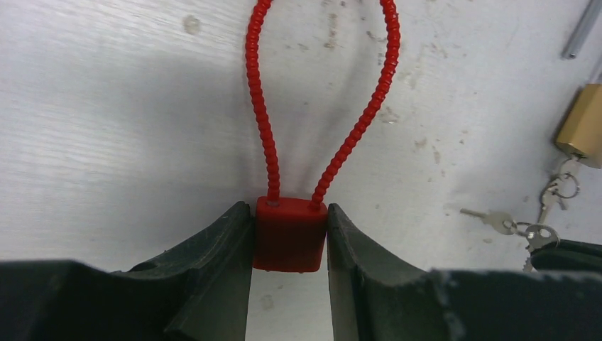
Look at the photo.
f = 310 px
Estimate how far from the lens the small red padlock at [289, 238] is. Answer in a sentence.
It's 138 millimetres away.
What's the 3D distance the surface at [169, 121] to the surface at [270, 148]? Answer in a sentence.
That's roughly 44 millimetres.
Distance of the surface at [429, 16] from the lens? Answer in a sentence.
That's 158 millimetres.
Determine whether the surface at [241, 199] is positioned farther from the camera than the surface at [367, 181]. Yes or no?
no
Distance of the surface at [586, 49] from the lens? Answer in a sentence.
It's about 210 millimetres away.
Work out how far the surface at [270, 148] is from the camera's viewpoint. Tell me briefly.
133 millimetres or so.
